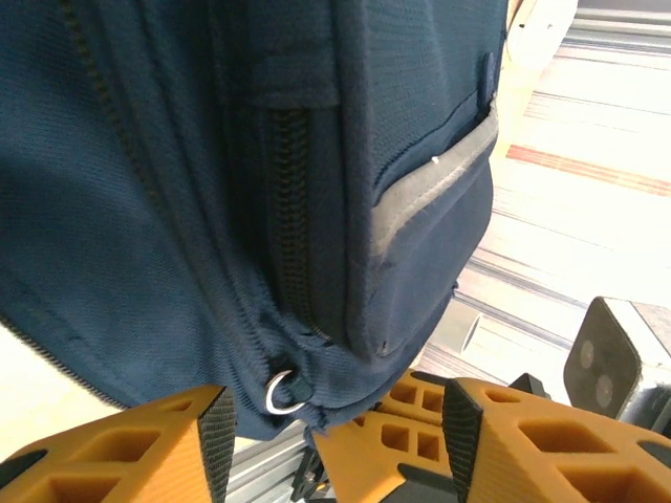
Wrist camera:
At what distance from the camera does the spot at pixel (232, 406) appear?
Approximately 9.4 cm
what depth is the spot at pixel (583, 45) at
Approximately 73.9 cm
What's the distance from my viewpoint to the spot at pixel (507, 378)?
Approximately 73.8 cm
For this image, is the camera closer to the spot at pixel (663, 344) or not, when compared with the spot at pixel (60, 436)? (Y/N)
N
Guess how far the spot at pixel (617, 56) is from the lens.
Approximately 71.4 cm
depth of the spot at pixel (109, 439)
Approximately 7.0 cm
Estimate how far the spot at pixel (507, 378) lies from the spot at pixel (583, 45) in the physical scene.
Approximately 62.4 cm
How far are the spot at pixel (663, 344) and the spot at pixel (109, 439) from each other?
Approximately 14.9 cm
